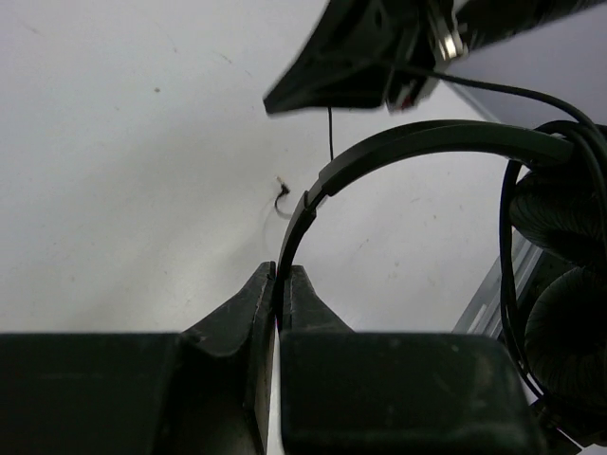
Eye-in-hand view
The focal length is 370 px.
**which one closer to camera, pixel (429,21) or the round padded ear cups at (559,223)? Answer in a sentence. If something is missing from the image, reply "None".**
Of pixel (429,21) and the round padded ear cups at (559,223), the one in front from the camera's view is the round padded ear cups at (559,223).

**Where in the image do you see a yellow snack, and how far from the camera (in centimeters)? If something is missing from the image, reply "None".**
None

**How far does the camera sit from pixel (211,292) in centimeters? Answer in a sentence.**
The depth of pixel (211,292) is 40.3 centimetres.

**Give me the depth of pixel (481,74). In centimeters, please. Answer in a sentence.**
The camera's distance to pixel (481,74) comes out to 64.7 centimetres.

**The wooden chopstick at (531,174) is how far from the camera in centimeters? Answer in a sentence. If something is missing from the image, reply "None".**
None

